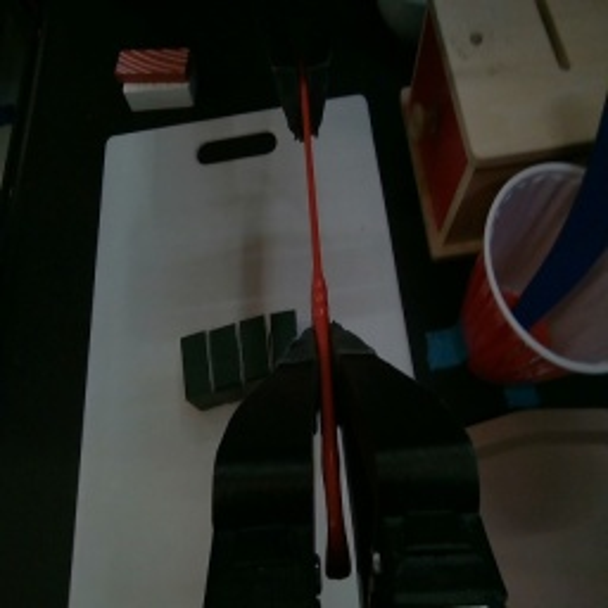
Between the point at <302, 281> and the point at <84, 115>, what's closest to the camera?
the point at <302, 281>

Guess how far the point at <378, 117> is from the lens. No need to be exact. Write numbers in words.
thirty-nine centimetres

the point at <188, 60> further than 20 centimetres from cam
yep

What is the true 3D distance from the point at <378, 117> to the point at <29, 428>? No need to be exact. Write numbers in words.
thirty-nine centimetres

